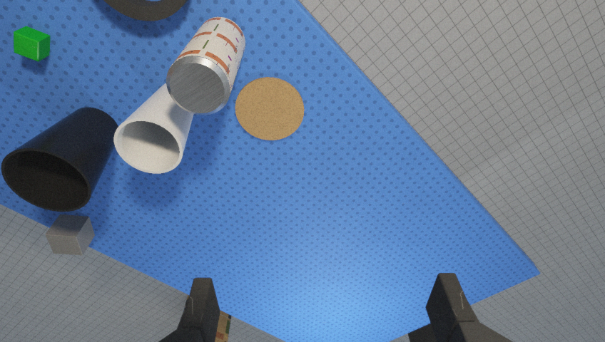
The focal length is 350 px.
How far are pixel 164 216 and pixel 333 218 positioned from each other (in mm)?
274

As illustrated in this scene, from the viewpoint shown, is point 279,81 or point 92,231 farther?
point 92,231

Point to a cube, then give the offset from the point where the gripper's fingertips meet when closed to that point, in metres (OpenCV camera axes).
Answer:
[70,234], offset (-0.358, 0.050, 0.396)

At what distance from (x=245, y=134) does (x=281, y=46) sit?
0.129 meters

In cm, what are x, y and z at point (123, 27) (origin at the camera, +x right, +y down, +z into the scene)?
(-19.9, -16.0, 38.9)

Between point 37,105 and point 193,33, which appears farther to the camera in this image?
point 37,105

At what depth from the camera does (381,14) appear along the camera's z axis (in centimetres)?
110.2

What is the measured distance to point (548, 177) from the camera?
152.2 centimetres

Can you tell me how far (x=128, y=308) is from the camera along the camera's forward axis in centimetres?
204.0

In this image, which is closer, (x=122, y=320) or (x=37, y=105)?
(x=37, y=105)

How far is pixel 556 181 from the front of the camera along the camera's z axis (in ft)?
5.036

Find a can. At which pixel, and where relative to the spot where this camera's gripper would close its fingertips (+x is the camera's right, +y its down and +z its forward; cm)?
(207, 67), offset (-8.5, -12.9, 15.1)

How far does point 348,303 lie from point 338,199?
0.958ft

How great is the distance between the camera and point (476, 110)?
131.5cm

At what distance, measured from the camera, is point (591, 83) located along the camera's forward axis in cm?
126.1

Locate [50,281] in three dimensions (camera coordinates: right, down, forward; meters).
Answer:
(-1.346, 0.588, 1.870)

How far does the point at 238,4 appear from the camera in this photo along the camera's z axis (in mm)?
378

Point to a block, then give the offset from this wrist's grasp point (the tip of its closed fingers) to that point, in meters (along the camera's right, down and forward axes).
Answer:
(31,43), offset (-0.297, -0.182, 0.243)

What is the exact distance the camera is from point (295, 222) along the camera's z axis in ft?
1.905

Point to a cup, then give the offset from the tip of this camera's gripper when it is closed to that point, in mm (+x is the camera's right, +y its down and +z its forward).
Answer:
(152, 138), offset (-181, -83, 272)

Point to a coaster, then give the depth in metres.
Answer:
[270, 108], 0.449 metres

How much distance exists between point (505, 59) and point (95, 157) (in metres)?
1.282
